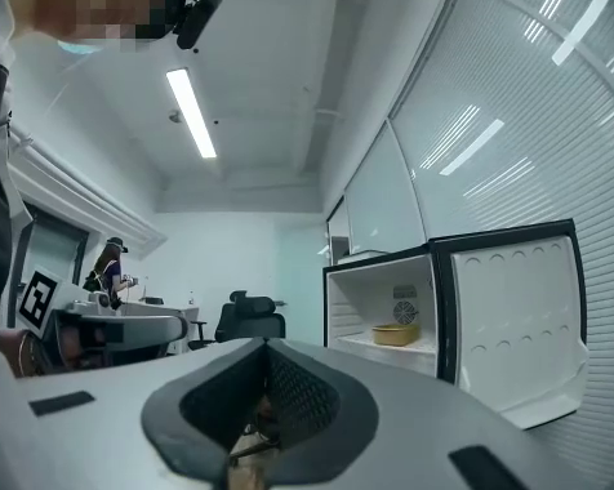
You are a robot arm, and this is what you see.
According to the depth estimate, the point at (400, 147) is 131 cm from the camera.
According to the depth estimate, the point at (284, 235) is 325 cm from the camera.
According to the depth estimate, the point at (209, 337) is 251 cm from the camera.
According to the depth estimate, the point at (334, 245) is 320 cm from the camera.
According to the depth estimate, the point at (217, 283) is 279 cm from the camera.
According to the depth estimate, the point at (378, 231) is 168 cm from the camera.
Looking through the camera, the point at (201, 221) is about 303 cm away.
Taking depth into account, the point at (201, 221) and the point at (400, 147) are 305 cm apart.
